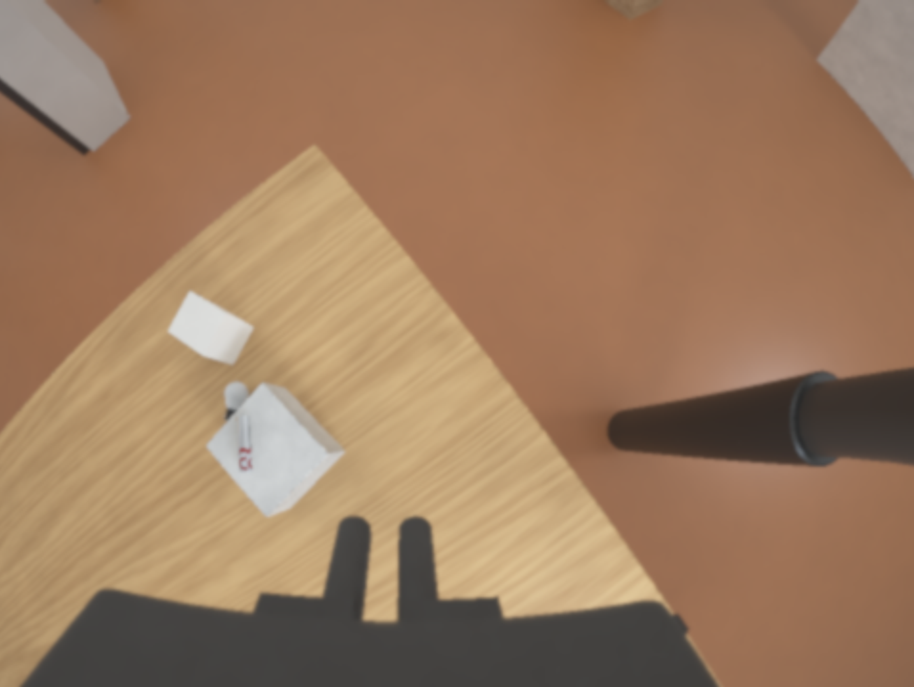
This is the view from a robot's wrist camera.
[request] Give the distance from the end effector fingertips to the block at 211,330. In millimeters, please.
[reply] 305 mm
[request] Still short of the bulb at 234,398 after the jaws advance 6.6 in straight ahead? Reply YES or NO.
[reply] YES
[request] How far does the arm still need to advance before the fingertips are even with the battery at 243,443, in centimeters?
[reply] 21.9 cm
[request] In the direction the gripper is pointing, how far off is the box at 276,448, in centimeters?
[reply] 22.4 cm
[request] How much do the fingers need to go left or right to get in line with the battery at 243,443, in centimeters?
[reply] left by 11.7 cm
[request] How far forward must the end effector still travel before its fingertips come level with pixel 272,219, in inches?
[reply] 14.0 in
